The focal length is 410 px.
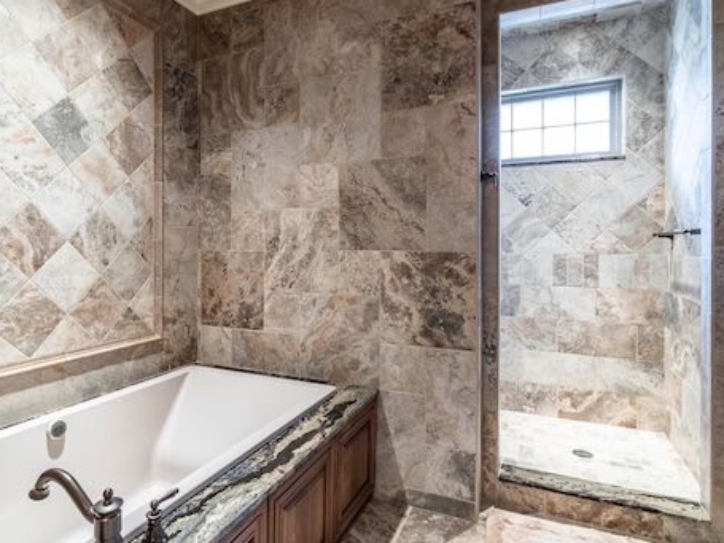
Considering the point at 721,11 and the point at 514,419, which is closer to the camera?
the point at 721,11

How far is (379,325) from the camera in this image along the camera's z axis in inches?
83.2

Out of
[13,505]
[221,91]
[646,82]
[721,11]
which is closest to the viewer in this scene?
[13,505]

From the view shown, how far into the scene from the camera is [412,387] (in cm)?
207

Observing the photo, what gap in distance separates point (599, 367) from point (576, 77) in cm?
205

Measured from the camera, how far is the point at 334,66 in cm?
212

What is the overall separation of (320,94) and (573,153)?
6.49 ft

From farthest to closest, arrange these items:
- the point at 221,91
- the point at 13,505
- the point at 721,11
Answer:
the point at 221,91
the point at 721,11
the point at 13,505

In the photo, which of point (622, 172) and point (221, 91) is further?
point (622, 172)

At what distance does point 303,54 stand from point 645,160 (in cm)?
237

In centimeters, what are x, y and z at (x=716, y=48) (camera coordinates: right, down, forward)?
(148, -94, 176)

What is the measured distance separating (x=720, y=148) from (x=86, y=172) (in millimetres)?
2776

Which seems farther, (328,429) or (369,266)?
(369,266)

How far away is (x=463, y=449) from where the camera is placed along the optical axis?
6.58 ft

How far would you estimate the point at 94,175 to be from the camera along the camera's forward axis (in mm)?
1843

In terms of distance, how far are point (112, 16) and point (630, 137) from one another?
3.24m

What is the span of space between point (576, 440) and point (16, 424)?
9.85ft

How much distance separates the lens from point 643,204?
2.87 m

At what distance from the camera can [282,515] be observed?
1.36m

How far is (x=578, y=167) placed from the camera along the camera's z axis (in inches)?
118

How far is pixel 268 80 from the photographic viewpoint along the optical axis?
226cm

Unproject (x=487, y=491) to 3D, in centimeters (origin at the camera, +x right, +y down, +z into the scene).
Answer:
(61, 108, 215)

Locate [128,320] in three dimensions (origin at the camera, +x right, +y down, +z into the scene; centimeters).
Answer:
(-122, 25, 206)
